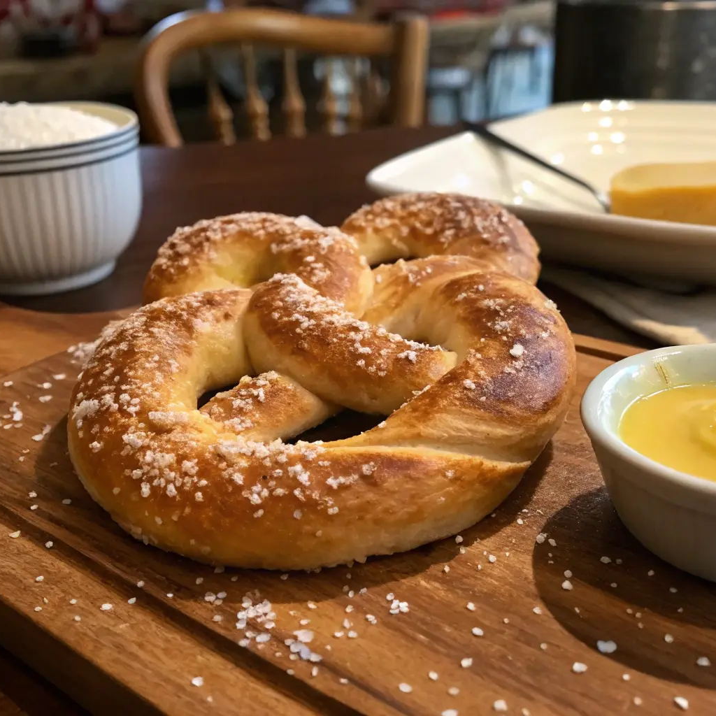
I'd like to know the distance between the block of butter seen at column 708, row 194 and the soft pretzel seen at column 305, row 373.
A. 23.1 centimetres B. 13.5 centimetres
A
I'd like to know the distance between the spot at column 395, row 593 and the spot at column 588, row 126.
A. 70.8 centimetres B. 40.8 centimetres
B
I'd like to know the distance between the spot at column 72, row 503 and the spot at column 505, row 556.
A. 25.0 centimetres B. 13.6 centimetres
B
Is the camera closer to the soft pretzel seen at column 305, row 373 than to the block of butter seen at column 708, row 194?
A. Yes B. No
A
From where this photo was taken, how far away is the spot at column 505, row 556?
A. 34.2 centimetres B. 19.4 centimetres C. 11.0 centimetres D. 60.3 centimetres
A
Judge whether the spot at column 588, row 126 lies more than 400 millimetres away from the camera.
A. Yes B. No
A
